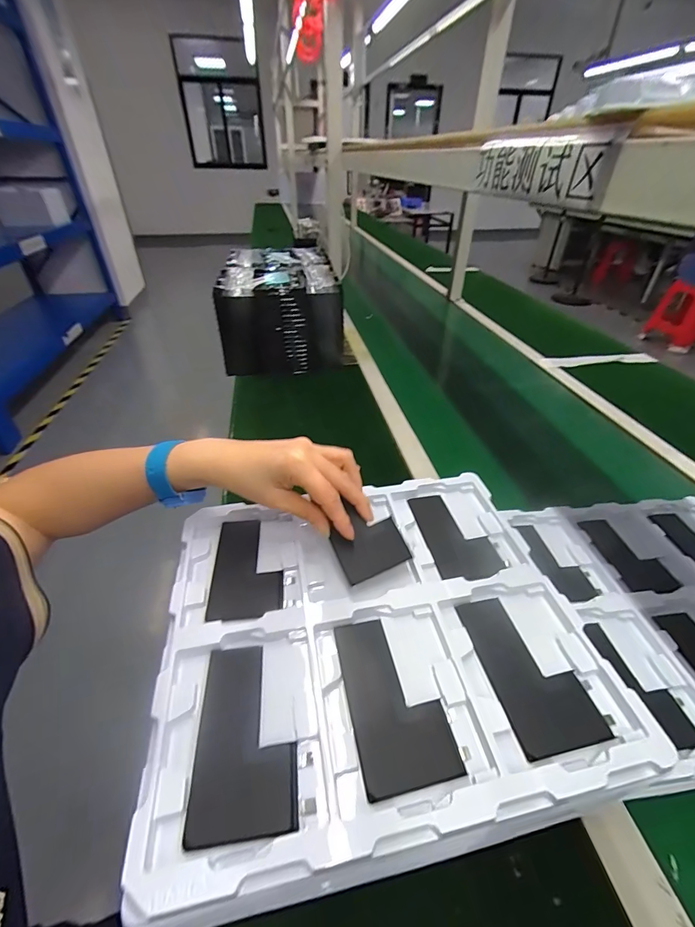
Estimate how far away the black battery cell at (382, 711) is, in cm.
26.8
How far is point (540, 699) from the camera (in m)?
0.281
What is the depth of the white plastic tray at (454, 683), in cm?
31.1
